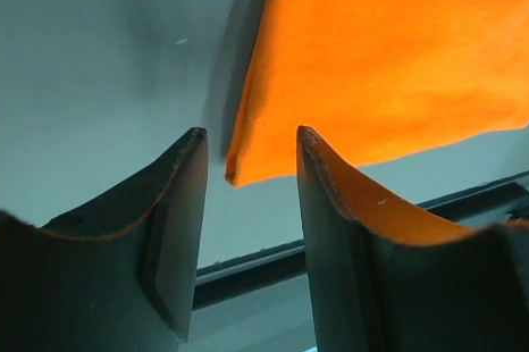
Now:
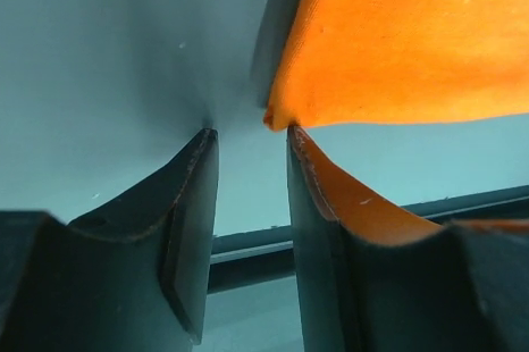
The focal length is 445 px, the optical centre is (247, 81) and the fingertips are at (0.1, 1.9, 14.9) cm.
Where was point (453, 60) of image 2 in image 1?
[366, 123]
